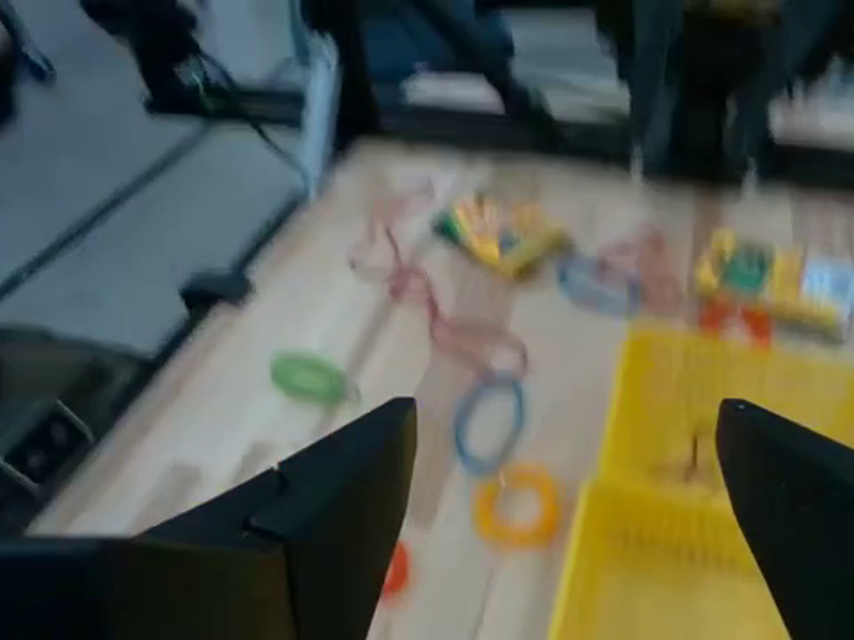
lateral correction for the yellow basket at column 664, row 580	Right
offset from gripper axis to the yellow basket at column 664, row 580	Right: 2.8 inches, then down: 7.2 inches
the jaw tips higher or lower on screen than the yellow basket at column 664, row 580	Higher
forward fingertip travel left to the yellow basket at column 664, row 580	5.8 inches
